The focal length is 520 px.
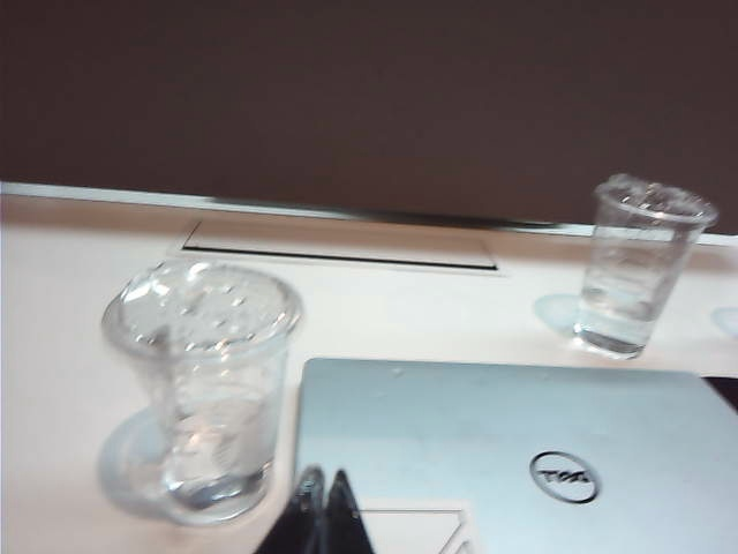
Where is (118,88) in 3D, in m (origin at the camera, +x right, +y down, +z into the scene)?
(-0.315, -0.230, 0.636)

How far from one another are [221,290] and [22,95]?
55.0 centimetres

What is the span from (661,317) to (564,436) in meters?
0.29

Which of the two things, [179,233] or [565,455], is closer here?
[565,455]

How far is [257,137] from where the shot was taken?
26.60 inches

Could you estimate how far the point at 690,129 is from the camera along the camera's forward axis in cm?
70.1

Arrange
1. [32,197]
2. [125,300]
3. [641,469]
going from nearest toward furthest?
[125,300]
[641,469]
[32,197]

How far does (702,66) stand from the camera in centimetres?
65.9

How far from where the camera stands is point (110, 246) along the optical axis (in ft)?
1.93

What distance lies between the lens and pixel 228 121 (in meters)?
0.66

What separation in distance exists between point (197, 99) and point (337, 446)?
0.50 metres

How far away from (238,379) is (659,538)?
24.4cm

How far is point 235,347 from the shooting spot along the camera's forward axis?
0.24m

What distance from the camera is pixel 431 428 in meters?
0.35

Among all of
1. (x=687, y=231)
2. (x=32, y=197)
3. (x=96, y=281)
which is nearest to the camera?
(x=687, y=231)

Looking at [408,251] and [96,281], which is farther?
[408,251]

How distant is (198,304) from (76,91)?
20.54 inches

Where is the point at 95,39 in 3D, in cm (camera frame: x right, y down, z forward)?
(-32.8, -27.6, 60.7)

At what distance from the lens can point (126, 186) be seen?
70.0 centimetres

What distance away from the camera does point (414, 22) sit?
617 millimetres

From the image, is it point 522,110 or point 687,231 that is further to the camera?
point 522,110

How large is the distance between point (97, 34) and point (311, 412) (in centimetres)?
52.9

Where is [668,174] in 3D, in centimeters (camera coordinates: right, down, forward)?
(40.3, -14.4, 73.2)
